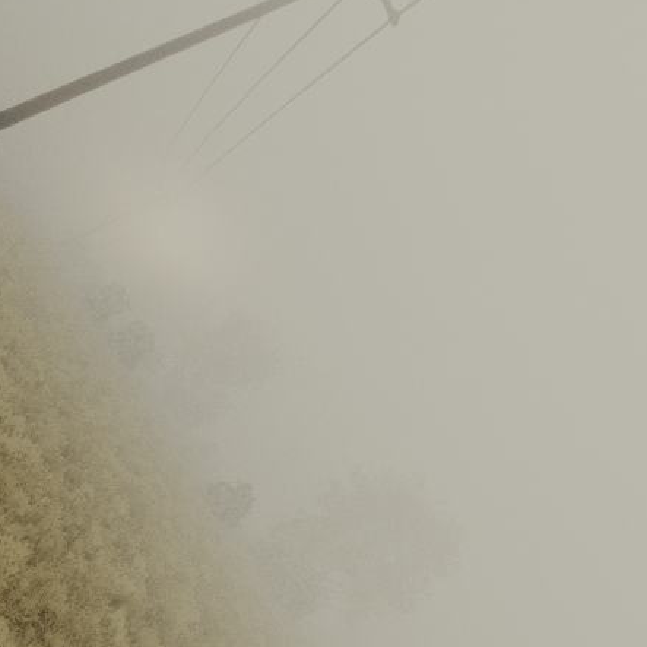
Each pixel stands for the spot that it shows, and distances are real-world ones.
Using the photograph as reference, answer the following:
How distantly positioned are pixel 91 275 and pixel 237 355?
18517mm

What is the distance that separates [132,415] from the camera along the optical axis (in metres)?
21.7

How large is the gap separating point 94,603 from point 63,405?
22.7 feet

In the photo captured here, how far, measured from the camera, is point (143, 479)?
47.2 feet

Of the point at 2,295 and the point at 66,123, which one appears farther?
the point at 66,123

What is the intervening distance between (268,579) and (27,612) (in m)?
30.5

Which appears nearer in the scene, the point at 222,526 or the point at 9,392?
the point at 9,392

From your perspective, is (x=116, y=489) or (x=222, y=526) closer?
(x=116, y=489)

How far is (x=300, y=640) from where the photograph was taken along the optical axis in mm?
26312

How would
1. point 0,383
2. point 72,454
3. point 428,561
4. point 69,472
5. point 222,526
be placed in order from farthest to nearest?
1. point 428,561
2. point 222,526
3. point 72,454
4. point 69,472
5. point 0,383

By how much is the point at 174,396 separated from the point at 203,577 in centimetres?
3453

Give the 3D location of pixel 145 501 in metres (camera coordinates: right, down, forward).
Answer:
(-5.39, 5.35, 13.53)

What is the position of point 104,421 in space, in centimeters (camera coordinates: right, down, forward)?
(-723, 323, 1476)

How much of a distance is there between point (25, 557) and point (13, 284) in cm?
1099

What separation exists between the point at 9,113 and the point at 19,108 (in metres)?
0.20

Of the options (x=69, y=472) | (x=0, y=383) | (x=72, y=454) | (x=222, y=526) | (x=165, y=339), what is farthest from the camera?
(x=165, y=339)
